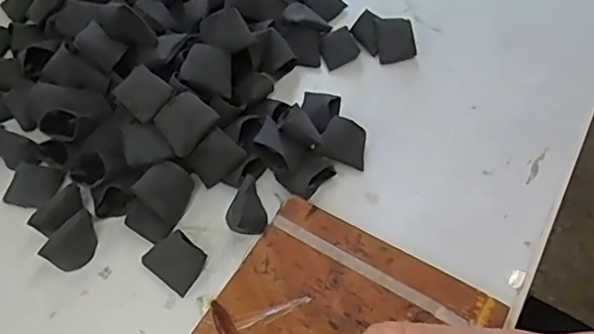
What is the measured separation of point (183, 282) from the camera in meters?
0.407

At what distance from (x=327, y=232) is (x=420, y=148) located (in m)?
0.120

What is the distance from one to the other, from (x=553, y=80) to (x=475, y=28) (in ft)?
0.326

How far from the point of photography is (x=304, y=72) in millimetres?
535

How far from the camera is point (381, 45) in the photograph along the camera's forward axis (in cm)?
53.6

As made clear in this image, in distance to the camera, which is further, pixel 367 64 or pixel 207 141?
pixel 367 64

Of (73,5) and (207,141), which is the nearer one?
(207,141)

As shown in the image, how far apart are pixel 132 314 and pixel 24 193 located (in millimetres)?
138

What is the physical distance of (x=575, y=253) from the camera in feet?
4.182

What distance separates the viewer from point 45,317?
0.401 metres

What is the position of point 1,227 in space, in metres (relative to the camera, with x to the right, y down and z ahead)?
(-0.233, 0.048, 0.448)

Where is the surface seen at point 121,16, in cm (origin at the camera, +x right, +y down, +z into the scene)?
(-14.0, -12.0, 45.3)

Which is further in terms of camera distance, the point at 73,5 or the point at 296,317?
the point at 73,5

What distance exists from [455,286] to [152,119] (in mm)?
255

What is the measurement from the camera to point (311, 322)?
383 mm

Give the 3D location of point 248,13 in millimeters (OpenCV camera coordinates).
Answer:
(-47, -149, 545)

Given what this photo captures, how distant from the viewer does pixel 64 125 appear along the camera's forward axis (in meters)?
0.440

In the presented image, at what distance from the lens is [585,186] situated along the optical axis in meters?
1.344

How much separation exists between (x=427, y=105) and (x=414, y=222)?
0.121 m

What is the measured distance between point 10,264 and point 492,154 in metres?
0.391

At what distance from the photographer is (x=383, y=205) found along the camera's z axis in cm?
44.9

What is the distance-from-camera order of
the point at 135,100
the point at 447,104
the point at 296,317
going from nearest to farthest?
the point at 296,317 → the point at 135,100 → the point at 447,104

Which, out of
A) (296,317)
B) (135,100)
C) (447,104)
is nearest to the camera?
(296,317)
